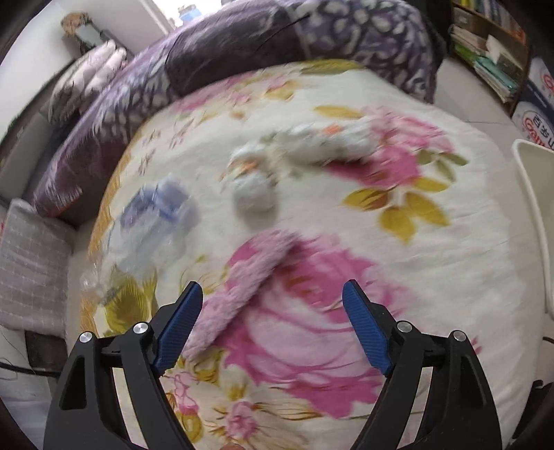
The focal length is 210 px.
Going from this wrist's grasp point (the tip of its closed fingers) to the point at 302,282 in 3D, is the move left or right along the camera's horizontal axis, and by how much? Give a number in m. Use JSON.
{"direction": "right", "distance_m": 0.022}

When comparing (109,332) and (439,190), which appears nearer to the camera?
(439,190)

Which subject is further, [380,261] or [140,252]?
[140,252]

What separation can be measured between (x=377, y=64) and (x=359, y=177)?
0.980 feet

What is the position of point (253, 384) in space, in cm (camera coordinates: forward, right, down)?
(13.1, -1.5, 11.8)

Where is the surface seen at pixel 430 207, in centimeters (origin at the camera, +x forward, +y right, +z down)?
(13.5, 12.4, -1.7)

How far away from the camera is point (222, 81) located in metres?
0.31

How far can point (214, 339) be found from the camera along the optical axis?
15.2 centimetres

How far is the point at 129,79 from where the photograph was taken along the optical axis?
0.36 metres

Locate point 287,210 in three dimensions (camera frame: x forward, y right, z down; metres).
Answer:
(0.173, 0.012, -0.015)

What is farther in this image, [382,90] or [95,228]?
[95,228]

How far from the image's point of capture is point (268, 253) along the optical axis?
0.505 feet

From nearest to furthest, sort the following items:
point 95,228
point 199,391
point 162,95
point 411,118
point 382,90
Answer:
1. point 199,391
2. point 411,118
3. point 382,90
4. point 95,228
5. point 162,95

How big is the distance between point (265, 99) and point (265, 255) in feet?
0.64

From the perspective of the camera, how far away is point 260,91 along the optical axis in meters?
0.24

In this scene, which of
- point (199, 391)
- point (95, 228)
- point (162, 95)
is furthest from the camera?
point (162, 95)

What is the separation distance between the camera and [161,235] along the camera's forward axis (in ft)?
0.68

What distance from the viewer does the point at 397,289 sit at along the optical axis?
4.93 inches

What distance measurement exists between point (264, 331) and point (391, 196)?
5.61 inches

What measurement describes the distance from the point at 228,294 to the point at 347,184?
0.13 metres

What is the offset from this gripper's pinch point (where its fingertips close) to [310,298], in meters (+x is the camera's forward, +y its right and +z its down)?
(0.013, 0.026, 0.014)

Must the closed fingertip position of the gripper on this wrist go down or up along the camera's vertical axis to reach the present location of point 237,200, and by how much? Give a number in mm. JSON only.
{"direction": "up", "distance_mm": 57}

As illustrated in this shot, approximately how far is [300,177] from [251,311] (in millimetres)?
117

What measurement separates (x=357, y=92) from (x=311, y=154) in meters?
0.12

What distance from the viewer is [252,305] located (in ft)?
0.51

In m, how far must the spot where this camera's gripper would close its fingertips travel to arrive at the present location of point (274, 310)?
0.03

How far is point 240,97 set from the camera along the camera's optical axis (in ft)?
0.83
